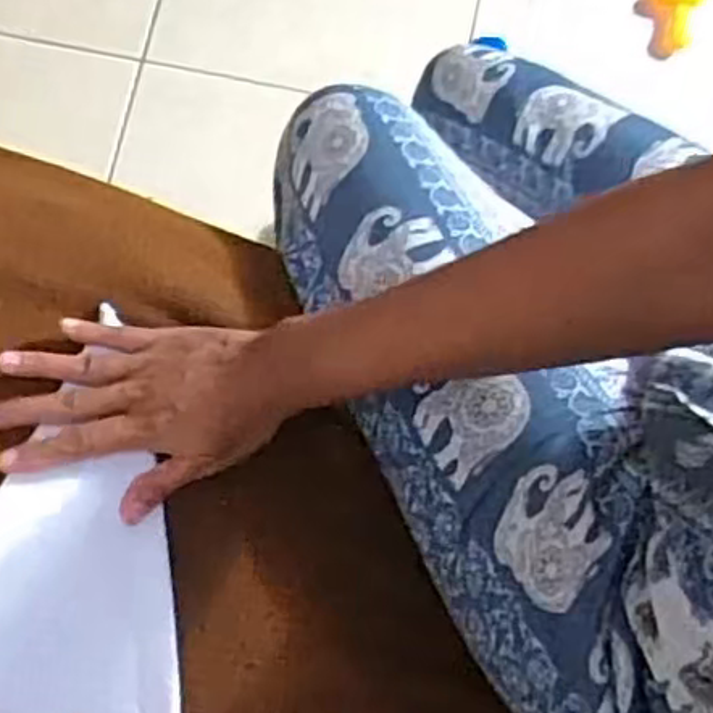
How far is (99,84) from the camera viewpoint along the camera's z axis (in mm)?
1303

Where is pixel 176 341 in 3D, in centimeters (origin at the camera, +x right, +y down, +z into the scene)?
(-10.0, -0.8, 54.1)

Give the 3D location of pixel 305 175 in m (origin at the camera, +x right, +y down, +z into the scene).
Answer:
(-0.032, -0.110, 0.611)

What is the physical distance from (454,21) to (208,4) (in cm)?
31.8

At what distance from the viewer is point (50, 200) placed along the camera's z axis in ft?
1.960

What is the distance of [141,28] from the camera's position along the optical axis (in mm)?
1269

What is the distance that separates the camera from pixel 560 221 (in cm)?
45.4

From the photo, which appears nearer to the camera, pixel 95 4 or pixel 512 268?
pixel 512 268

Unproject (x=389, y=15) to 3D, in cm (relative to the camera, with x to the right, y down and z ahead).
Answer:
(3.9, -43.9, 130.5)

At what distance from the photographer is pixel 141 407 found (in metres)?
0.523

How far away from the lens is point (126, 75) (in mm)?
1289

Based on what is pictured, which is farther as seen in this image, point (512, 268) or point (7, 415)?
point (7, 415)

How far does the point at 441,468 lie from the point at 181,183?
790 mm

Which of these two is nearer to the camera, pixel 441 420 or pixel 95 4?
pixel 441 420

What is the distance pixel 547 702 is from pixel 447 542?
0.095 meters

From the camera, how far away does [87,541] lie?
50.8 cm

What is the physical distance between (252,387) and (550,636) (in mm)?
194

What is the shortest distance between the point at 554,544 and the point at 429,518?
78mm

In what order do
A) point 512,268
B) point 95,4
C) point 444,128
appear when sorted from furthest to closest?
1. point 95,4
2. point 444,128
3. point 512,268

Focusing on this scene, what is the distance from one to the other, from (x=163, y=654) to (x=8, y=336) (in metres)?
0.196

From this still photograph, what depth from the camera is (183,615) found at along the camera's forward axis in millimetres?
509

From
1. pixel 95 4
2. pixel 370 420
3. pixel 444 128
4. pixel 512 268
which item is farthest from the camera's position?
pixel 95 4

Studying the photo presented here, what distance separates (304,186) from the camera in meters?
0.611
